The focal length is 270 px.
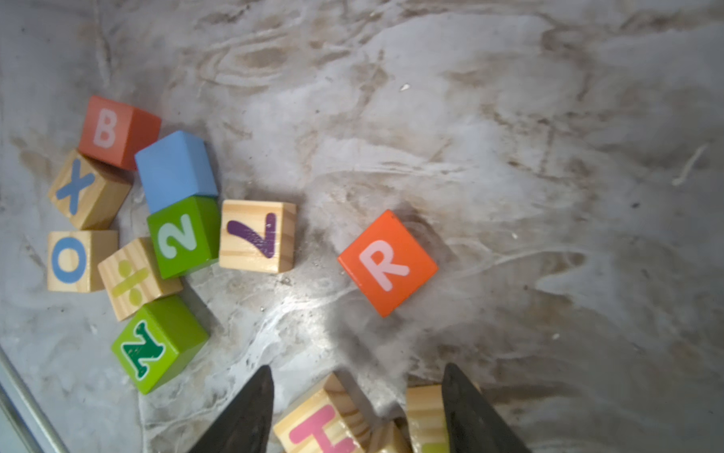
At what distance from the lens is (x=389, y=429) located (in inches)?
4.58

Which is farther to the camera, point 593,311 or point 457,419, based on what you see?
point 593,311

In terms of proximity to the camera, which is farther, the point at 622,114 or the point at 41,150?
the point at 41,150

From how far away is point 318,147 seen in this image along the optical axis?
12.9cm

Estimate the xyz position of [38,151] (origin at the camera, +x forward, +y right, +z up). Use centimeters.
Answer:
(16.2, -20.0, 4.3)

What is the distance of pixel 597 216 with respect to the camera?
10.7cm

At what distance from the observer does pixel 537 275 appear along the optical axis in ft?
0.36

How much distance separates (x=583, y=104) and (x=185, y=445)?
0.24m

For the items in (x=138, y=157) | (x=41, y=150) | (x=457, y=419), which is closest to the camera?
(x=457, y=419)

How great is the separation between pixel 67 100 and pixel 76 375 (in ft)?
0.50

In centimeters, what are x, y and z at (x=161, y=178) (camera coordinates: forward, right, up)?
(12.7, -9.6, 2.1)

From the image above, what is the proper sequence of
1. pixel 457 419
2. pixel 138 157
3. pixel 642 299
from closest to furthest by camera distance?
pixel 457 419 < pixel 642 299 < pixel 138 157

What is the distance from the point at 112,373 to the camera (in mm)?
150

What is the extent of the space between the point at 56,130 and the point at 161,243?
0.11 metres

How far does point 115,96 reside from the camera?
15.2cm

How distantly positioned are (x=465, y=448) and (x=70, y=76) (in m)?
0.26

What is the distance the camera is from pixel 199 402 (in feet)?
0.46

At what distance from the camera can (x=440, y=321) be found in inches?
4.63

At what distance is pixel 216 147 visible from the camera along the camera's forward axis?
0.456ft

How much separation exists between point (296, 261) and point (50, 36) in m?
0.20

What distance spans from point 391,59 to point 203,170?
103 millimetres

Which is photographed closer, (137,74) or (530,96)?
(530,96)

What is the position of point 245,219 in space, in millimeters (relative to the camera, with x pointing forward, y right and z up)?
(119, -52, 3)
